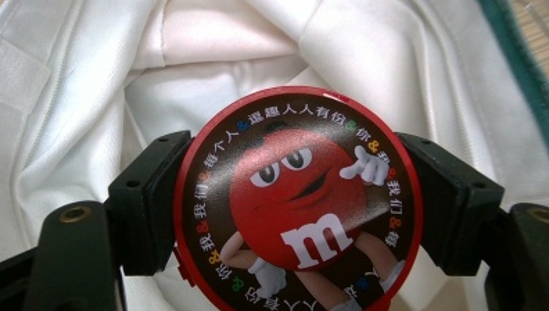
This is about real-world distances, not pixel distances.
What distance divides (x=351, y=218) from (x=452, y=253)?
2.6 centimetres

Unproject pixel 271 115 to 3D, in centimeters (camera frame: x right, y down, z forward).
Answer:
(-0.1, -1.1, 8.5)

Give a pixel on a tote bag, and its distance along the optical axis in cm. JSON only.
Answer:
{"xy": [186, 63], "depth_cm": 19.7}

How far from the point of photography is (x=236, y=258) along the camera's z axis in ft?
0.26

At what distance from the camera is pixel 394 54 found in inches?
6.72

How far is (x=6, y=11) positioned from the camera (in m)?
0.12

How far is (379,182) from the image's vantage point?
83 mm

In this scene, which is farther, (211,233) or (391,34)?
(391,34)

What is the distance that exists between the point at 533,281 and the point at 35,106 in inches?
7.38

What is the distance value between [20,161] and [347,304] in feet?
0.50

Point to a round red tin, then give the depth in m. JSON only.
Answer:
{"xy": [297, 200], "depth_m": 0.082}

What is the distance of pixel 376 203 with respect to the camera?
82mm

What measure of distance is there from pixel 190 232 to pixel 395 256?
5.5 cm

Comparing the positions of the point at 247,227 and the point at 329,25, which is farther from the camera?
the point at 329,25

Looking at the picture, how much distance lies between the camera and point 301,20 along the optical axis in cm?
17.3

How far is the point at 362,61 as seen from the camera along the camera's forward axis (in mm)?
170

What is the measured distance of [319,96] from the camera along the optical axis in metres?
0.09

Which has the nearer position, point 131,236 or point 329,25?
point 131,236

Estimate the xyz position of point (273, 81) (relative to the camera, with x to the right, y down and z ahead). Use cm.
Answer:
(-0.1, -5.2, 21.1)
